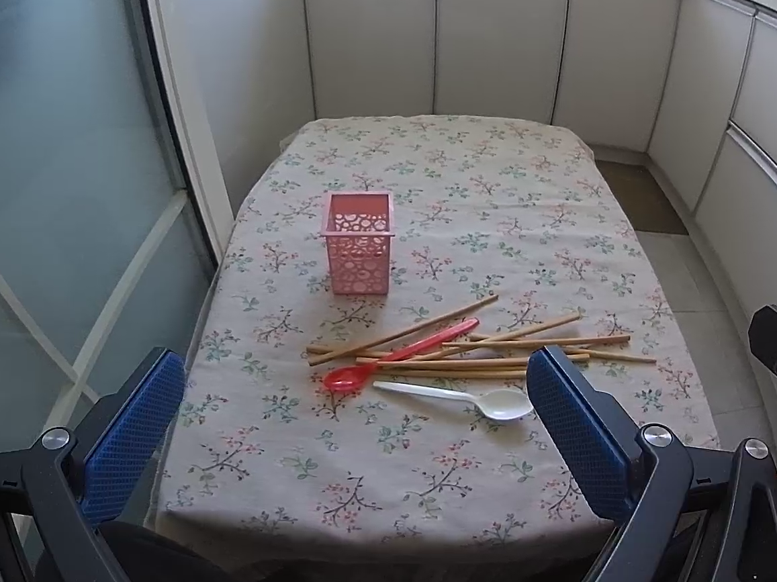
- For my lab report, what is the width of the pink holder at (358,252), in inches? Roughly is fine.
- About 3 in.
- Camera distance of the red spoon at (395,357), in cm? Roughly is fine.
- About 42 cm.
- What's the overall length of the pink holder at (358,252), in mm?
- About 125 mm.
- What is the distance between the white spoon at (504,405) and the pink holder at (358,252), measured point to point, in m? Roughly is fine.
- About 0.23 m.
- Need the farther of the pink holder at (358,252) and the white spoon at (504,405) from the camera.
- The pink holder.
